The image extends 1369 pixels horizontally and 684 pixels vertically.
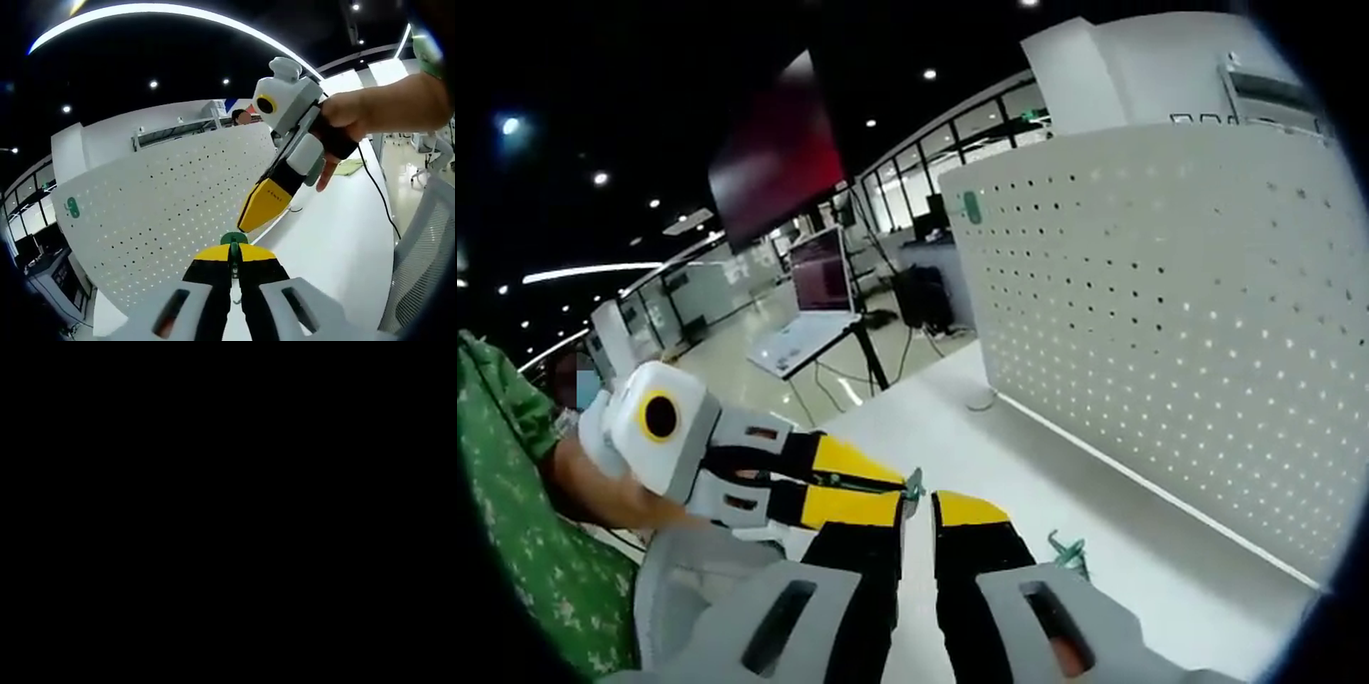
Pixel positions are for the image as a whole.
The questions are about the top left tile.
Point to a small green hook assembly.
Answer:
(232, 240)

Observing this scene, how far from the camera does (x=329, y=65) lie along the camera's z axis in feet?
9.938

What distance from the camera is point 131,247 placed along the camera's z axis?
0.791 ft

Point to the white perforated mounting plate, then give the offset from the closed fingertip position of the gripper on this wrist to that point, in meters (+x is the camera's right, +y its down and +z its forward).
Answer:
(162, 206), offset (-0.148, 0.021, 0.177)

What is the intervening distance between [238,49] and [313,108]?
3136 millimetres

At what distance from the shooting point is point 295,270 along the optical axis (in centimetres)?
27.0

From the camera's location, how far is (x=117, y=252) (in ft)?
0.716

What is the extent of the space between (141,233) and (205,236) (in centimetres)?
15.9

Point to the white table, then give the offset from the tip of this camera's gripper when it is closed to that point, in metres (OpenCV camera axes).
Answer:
(334, 234), offset (0.284, 0.116, 0.190)

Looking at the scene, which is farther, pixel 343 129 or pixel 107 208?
pixel 107 208

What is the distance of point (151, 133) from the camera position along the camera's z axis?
1984 millimetres

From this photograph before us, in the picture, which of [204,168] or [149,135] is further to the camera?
[149,135]

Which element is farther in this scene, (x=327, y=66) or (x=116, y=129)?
(x=327, y=66)

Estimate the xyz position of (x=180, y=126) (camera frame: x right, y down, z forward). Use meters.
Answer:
(-0.860, -0.788, 2.335)

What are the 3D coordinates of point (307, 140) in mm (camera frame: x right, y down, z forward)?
(61, -27, 107)

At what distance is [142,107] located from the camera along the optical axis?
2463 millimetres

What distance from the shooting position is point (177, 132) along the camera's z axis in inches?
101.74

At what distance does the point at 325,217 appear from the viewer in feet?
1.358

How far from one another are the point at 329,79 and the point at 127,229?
20.966 feet

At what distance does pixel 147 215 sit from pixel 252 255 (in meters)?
0.275
